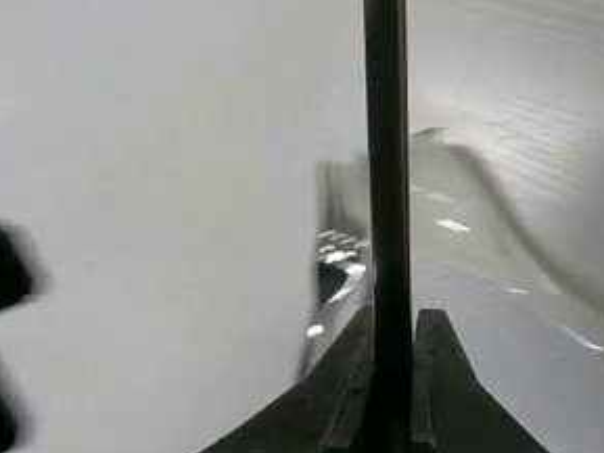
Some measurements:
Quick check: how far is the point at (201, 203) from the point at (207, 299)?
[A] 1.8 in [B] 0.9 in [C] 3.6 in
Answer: A
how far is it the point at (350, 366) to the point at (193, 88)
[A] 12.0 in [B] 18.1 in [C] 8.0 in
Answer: A
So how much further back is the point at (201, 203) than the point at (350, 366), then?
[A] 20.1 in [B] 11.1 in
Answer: B
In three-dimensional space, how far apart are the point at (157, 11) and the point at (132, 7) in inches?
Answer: 0.7 in
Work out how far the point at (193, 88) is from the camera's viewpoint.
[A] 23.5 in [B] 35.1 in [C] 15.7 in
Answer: C
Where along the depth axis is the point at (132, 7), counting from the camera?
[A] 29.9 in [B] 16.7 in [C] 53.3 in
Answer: B
